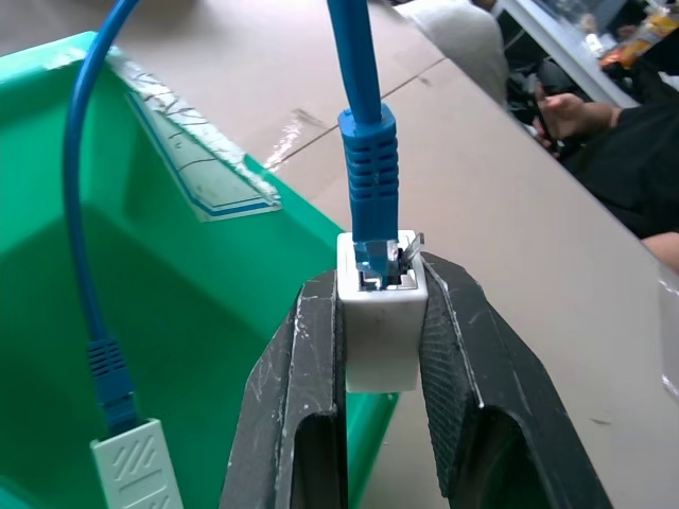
Seen from the camera, the person seen at x=604, y=137 lies at a depth of 890 millimeters.
In camera coordinates, the white coupler seen at x=380, y=340 has a depth of 88 millimeters.
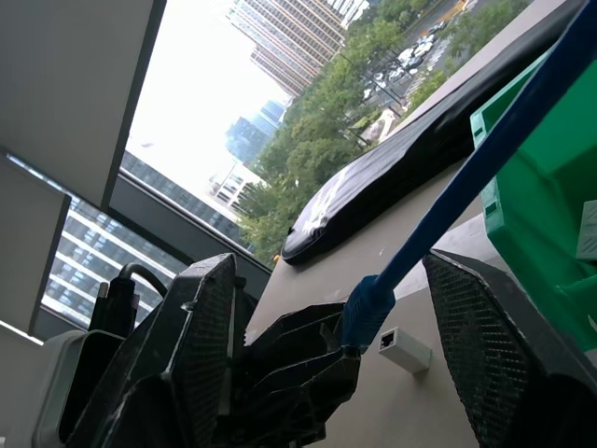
Seen from the camera, the white coupler seen at x=403, y=349 lies at a depth of 253 millimeters.
In camera coordinates, the spot at pixel x=589, y=218 has a depth of 186 millimeters.
